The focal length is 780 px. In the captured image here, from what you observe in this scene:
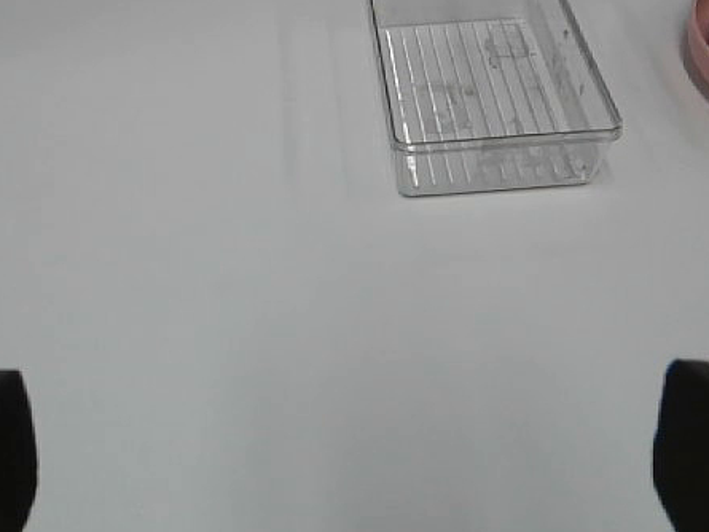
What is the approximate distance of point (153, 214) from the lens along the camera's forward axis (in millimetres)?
471

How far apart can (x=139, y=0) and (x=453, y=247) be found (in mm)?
338

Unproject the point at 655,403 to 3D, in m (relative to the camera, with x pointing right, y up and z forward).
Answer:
(0.146, -0.066, 0.391)

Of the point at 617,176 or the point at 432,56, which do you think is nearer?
the point at 617,176

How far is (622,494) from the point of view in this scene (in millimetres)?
363

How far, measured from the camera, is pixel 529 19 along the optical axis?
1.896ft

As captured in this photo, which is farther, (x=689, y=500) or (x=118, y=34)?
(x=118, y=34)

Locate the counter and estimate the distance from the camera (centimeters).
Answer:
(236, 312), 42.7 centimeters

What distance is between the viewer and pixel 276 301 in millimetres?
431

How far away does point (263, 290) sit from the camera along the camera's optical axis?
1.431 feet

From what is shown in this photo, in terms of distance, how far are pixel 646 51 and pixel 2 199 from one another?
44.5cm

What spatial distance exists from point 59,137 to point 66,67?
2.94 inches

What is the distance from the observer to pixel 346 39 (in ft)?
1.884

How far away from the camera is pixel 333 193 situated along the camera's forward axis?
1.577ft

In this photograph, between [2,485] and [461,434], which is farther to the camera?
[461,434]

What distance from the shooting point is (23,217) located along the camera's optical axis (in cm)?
47.1

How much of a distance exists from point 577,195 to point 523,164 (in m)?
0.040

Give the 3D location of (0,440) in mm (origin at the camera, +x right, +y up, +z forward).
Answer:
(-49, -24, 110)
